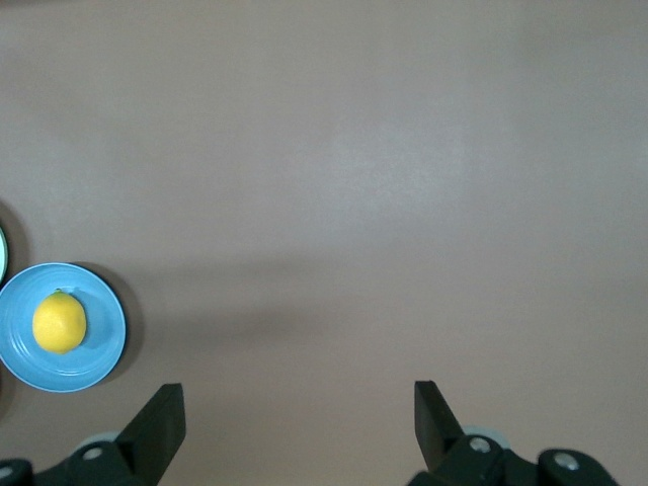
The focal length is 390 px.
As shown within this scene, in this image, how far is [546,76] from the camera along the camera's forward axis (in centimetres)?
57.8

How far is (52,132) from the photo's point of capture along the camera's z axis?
0.581 m

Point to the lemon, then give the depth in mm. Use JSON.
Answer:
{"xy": [61, 322], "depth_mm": 544}

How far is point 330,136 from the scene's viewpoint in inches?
23.00

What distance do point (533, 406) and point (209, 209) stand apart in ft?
1.958

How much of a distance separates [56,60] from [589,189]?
822mm

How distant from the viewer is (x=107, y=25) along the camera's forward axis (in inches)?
22.37

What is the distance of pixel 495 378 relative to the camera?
616mm

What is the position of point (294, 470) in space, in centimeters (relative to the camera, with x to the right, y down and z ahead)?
(-5.2, 36.4, 62.7)

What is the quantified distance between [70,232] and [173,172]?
0.185 meters

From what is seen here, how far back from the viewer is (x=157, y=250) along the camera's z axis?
597 mm

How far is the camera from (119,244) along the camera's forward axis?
595 millimetres

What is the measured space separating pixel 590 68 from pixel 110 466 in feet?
2.393

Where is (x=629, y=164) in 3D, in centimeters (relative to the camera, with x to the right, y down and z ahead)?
(46.0, -12.2, 58.9)

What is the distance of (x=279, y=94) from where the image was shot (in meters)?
0.579

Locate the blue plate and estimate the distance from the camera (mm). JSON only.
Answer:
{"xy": [101, 355], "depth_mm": 594}
